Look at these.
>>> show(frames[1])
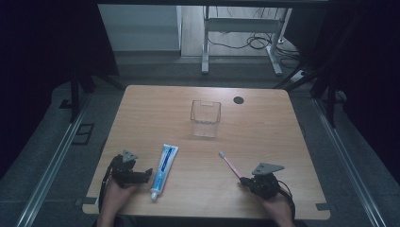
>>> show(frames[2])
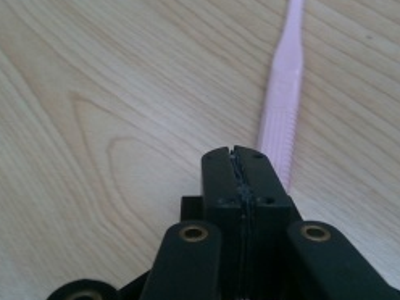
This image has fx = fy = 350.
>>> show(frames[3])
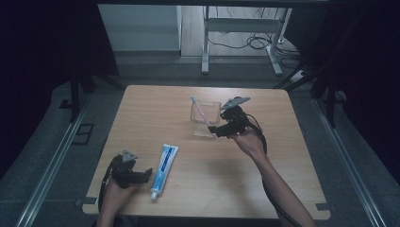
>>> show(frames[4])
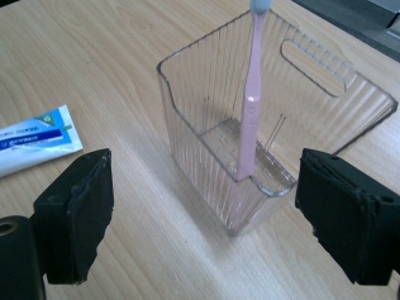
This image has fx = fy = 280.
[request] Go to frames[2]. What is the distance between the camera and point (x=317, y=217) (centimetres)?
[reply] 11.5 cm
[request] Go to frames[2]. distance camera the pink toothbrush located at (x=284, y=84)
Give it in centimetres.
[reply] 14.2 cm
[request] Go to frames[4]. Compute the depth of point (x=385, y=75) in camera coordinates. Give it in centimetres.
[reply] 33.1 cm
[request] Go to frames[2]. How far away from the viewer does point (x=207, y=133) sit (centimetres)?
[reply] 13.4 cm
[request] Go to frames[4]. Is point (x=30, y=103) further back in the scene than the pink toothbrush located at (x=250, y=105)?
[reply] yes
